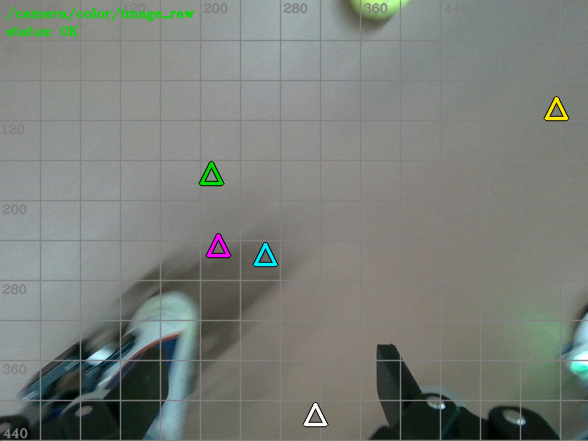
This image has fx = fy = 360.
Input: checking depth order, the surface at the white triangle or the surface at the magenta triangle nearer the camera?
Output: the surface at the magenta triangle
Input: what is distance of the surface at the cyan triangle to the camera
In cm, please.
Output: 44.7 centimeters
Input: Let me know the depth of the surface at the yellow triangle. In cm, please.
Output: 45.4 centimeters
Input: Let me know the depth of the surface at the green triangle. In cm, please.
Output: 41.0 centimeters
